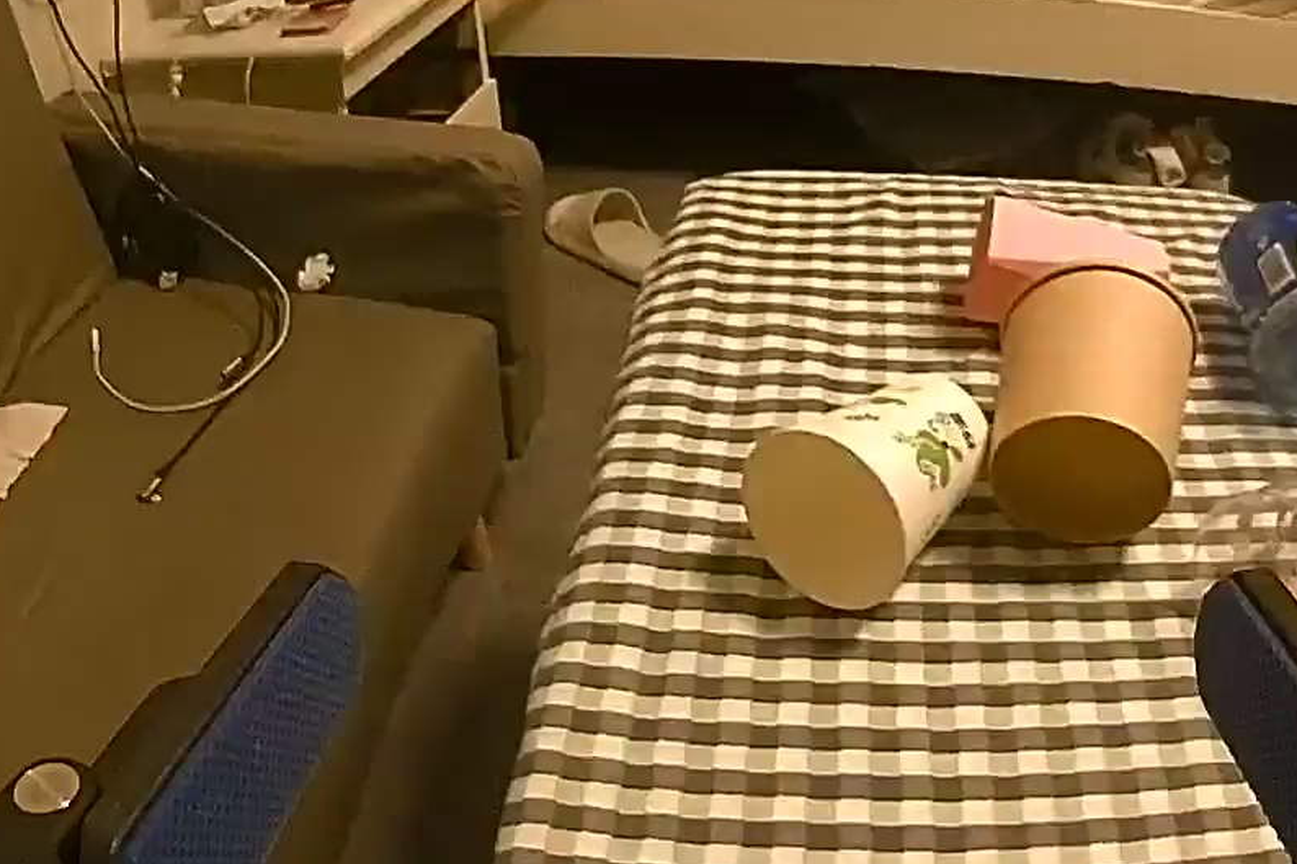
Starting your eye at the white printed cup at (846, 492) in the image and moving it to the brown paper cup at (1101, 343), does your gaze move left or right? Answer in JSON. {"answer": "right"}
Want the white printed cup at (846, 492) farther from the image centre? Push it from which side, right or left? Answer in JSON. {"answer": "left"}
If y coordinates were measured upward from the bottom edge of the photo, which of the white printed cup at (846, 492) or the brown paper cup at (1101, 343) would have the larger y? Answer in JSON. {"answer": "the brown paper cup"}
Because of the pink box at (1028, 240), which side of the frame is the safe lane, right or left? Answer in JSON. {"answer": "left"}
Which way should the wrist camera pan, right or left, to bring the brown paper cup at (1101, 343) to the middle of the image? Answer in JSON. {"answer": "right"}
